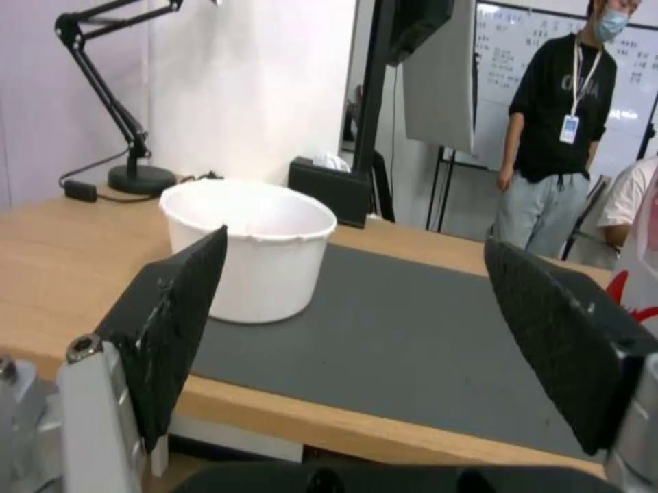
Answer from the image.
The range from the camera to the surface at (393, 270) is 24.2 inches.
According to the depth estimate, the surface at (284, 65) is 33.9 inches from the camera.
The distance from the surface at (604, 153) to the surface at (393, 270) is 127.4 inches.
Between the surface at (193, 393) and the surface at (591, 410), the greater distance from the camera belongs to the surface at (193, 393).
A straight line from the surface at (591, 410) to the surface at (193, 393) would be 12.0 inches long.
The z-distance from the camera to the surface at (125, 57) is 33.4 inches.
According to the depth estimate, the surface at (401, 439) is 11.8 inches from the camera.
